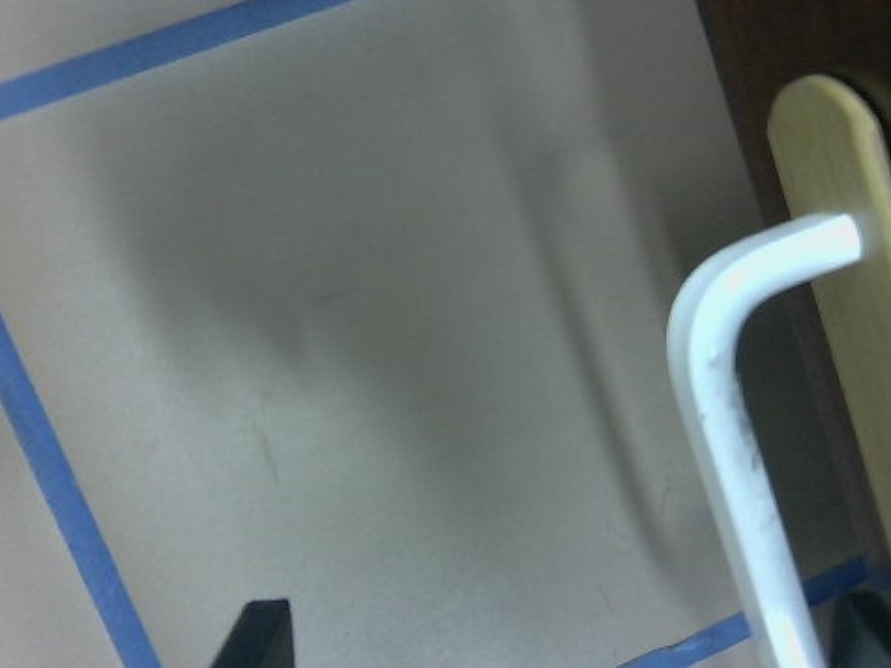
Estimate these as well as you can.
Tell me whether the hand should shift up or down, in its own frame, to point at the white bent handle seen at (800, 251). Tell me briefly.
It's up.
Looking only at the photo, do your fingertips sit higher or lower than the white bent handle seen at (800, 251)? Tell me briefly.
In the photo, the fingertips appear lower than the white bent handle seen at (800, 251).
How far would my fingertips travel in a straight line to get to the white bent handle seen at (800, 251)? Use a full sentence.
From the end effector fingertips to the white bent handle seen at (800, 251) it is 8 cm.
